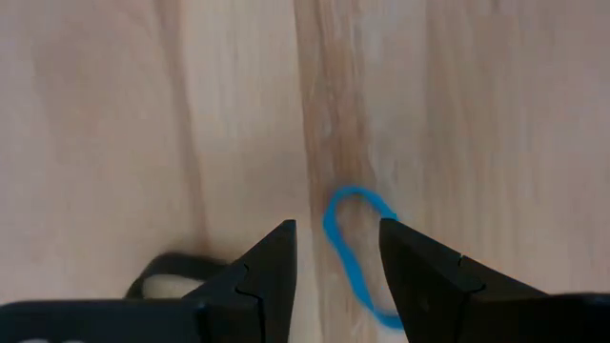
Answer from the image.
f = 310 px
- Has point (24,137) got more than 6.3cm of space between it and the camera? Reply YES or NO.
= YES
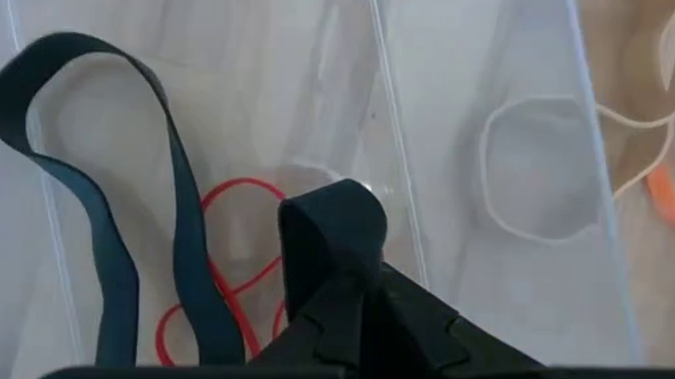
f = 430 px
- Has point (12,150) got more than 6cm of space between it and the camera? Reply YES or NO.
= YES
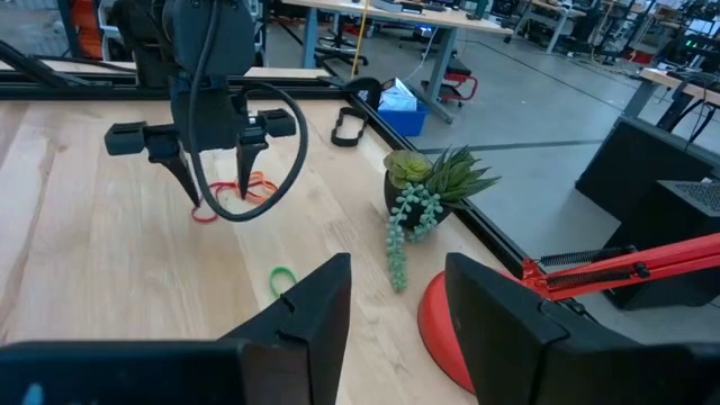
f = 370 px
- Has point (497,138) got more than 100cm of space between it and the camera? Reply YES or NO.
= YES
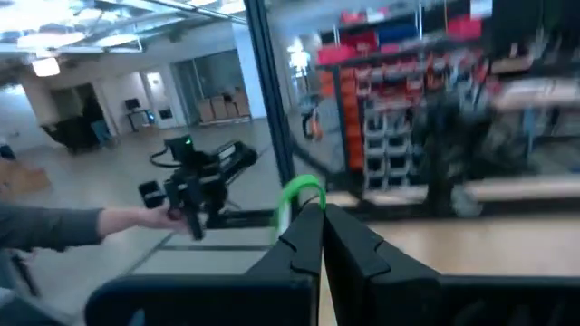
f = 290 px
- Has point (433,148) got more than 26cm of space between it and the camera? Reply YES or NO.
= YES
